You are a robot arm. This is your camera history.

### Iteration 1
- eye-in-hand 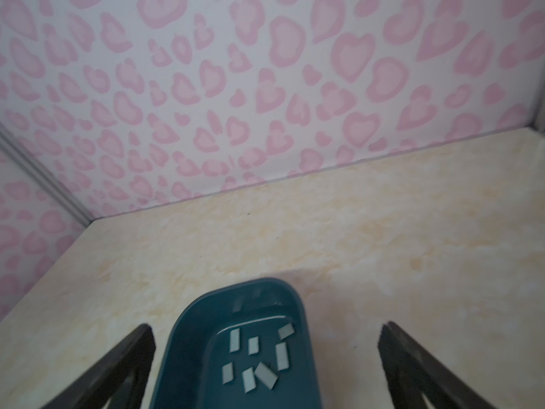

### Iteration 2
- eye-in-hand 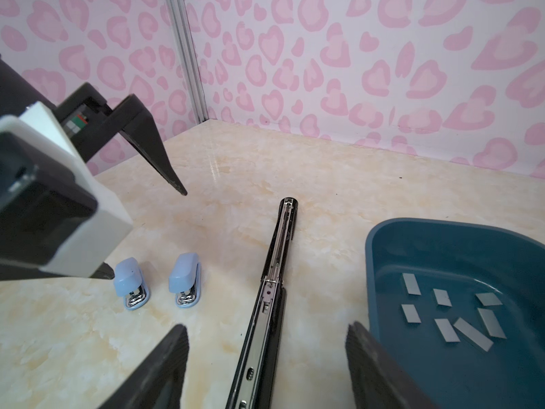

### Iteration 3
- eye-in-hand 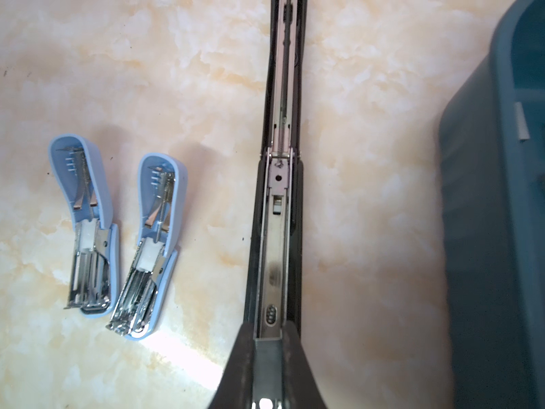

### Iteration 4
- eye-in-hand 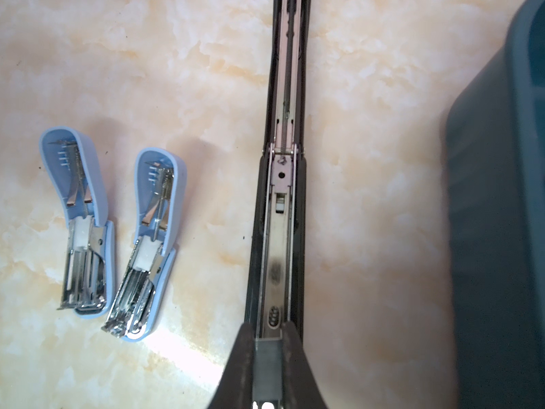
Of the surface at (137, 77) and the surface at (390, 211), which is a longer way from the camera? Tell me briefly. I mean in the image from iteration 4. Looks like the surface at (137, 77).
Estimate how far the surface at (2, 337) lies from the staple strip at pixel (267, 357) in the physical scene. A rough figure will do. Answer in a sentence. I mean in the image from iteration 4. My estimate is 20 cm.
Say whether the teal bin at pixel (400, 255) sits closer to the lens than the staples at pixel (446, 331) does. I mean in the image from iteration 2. no
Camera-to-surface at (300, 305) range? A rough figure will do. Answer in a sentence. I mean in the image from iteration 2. Its depth is about 26 cm.
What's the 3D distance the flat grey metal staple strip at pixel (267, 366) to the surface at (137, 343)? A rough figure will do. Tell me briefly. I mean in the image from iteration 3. ~12 cm
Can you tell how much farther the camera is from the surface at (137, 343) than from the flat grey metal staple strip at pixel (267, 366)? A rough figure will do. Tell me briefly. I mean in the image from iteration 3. by 7 cm
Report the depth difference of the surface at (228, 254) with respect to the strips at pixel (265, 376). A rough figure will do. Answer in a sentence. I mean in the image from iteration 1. The surface at (228, 254) sits 17 cm further back.
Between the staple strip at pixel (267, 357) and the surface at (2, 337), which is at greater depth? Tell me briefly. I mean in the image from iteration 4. The surface at (2, 337), I'd say.
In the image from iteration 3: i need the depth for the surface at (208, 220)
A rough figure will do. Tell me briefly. Somewhere near 16 cm.
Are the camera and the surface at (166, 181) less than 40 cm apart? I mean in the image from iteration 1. no
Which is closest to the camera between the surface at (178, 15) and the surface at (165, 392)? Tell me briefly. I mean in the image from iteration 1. The surface at (165, 392).
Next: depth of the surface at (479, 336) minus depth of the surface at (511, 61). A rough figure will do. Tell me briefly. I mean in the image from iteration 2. Just about -16 cm.
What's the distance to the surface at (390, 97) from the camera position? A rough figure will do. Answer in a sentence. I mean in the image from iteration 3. The surface at (390, 97) sits about 17 cm away.
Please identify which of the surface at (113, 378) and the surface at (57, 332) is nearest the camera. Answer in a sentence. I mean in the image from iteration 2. The surface at (113, 378) is closer.
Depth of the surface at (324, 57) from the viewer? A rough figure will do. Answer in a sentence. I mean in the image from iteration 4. The camera is 18 cm from the surface at (324, 57).
